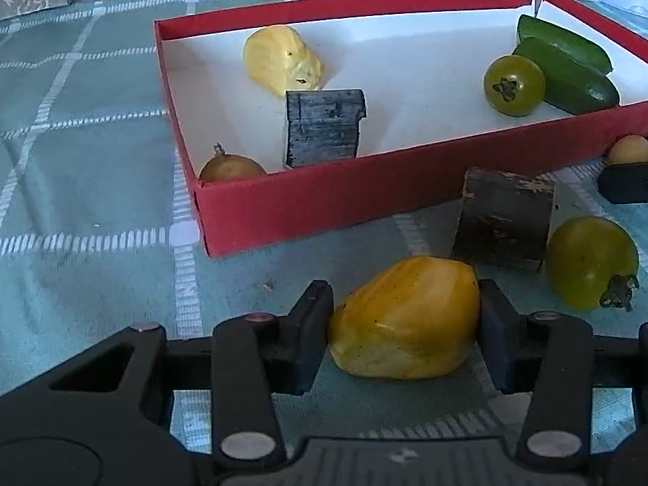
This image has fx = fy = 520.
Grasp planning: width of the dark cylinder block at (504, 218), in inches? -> Maybe 1.3 inches.
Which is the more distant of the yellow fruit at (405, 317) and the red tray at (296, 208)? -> The red tray is deeper.
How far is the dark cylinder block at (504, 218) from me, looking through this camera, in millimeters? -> Maybe 181 millimeters.
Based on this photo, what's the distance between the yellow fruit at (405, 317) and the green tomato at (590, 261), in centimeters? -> Roughly 7.3 centimeters in a straight line.
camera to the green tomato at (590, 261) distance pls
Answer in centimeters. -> That's 16.6 centimeters.
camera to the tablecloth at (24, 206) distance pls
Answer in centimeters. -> The camera is 18.9 centimeters from the tablecloth at (24, 206).
